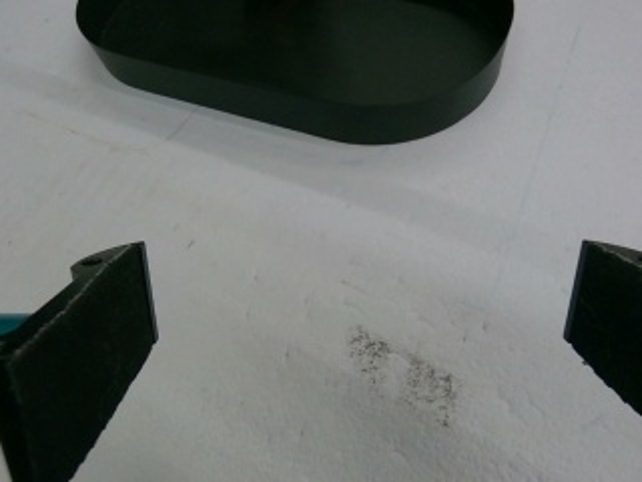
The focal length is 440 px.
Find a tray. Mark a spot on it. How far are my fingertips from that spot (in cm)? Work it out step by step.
Where the fingertips would meet: at (346, 274), depth ≈ 11.2 cm
Tray: at (340, 119), depth ≈ 23.5 cm
Ahead = object depth - fingertip depth = 23.5 - 11.2 = 12.3 cm
Right of the fingertips ≈ 0.6 cm
Down from the fingertips ≈ -7.4 cm
Total distance = sqrt(ahead^2 + right^2 + down^2) = sqrt(12.3^2 + 0.6^2 + (-7.4)^2) = 14.4 cm
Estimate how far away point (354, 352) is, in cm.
19.3
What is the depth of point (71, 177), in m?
0.266
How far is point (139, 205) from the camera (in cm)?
24.9
